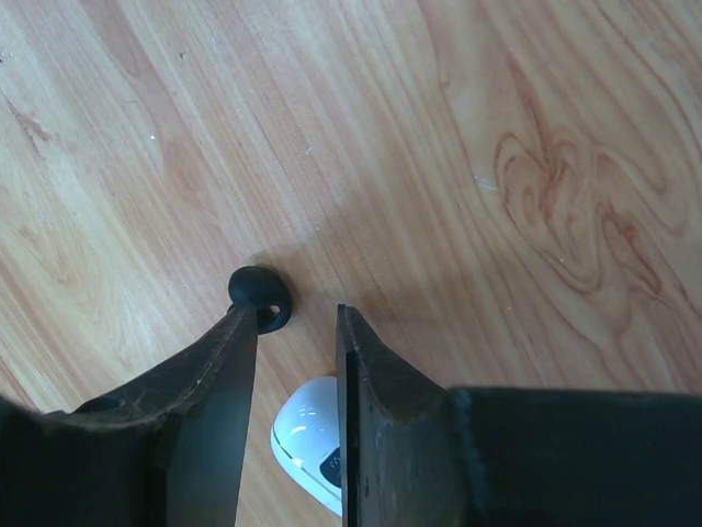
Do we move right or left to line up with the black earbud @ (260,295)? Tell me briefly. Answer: Left, that's it.
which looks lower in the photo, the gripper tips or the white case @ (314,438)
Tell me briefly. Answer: The white case @ (314,438) is lower in the photo.
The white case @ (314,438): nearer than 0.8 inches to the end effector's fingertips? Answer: no
